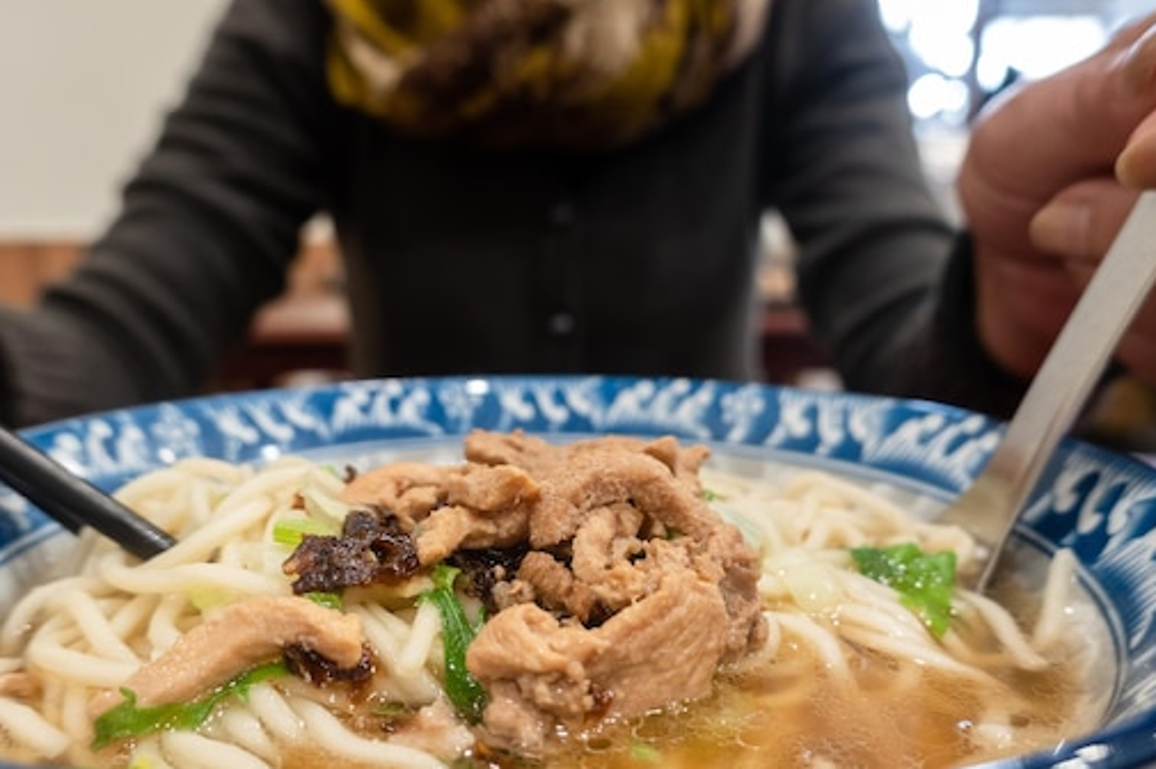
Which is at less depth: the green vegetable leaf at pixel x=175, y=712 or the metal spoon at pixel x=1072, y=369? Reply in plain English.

Of the green vegetable leaf at pixel x=175, y=712 and the metal spoon at pixel x=1072, y=369, the camera is closer to the green vegetable leaf.

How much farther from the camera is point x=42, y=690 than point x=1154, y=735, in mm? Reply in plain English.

Along the depth axis, point x=42, y=690 lies beyond point x=1154, y=735 by 76 millimeters.

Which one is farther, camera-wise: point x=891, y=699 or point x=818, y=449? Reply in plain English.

Between point x=891, y=699 and point x=818, y=449, the more distant from the lens is point x=818, y=449.

